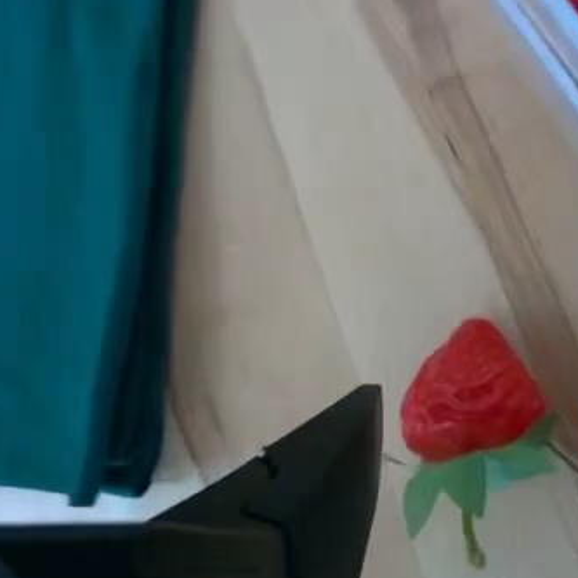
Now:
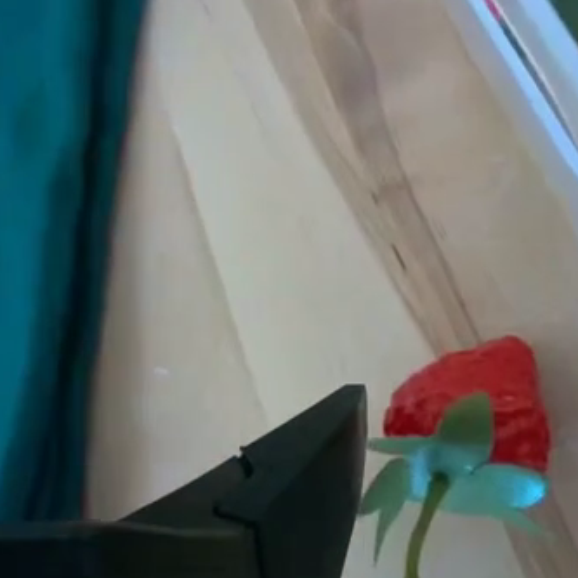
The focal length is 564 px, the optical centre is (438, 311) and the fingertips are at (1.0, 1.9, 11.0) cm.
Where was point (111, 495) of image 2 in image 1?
[192, 363]
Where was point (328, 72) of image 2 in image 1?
out of view
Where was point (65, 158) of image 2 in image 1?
[143, 46]
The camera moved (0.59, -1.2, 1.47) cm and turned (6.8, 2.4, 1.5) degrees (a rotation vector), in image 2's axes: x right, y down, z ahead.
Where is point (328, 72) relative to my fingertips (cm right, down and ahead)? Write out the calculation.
Same point in image 1: out of view, so can't triangulate
Depth: about 14.7 cm
Right of the camera = (x - centre x) * depth / focal length = (328 - 438) * 14.7 / 564 = -2.9 cm
Down from the camera = (y - centre y) * depth / focal length = (72 - 311) * 14.7 / 564 = -6.2 cm
Offset = (right, down, depth) - fingertips = (-2.9, -6.2, 14.7) - (1.0, 1.9, 11.0) = (-3.9, -8.1, 3.7) cm
Would the fingertips close on that exact spot? no
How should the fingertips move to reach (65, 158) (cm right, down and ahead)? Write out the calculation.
Same point in image 1: (143, 46)
Lens distortion: small
Corrected for the turn = (143, 46) rotated by (-6.8, -2.4, -1.5) degrees = (121, 127)
Parallax in x = 121 - 65 = 56 px
Pixels from centre = 121 - 438 = -317 px
Depth = (focal length * move right - pixels from centre * move ahead) / parallax = (564 * 0.59 - (-317) * 1.47) / 56 = (332.76 - (-465.99)) / 56 = 798.75 / 56 = 14.3 cm
Right of the camera = (x - centre x) * depth / focal length = (65 - 438) * 14.3 / 564 = -9.5 cm
Down from the camera = (y - centre y) * depth / focal length = (158 - 311) * 14.3 / 564 = -3.9 cm
Offset = (right, down, depth) - fingertips = (-9.5, -3.9, 14.3) - (1.0, 1.9, 11.0) = (-10.5, -5.8, 3.3) cm
Would the fingertips close on that exact spot? no
